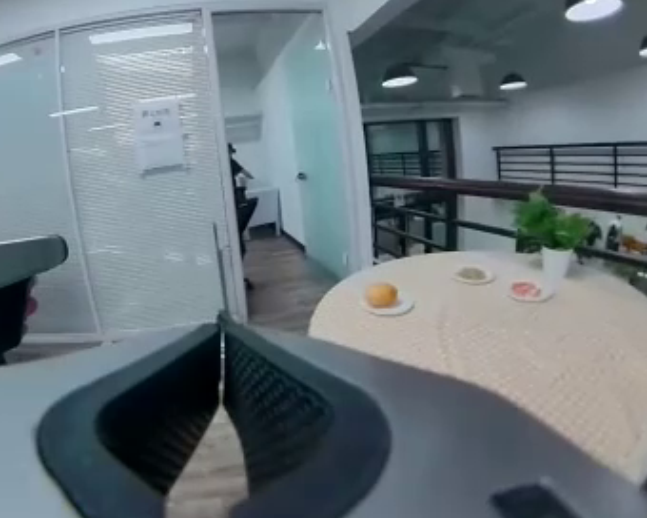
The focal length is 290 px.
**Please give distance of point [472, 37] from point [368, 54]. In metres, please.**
2.35

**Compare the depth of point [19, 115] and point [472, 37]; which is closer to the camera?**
point [19, 115]

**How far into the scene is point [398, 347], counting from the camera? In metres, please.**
0.73

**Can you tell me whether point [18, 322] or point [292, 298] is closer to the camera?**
point [18, 322]

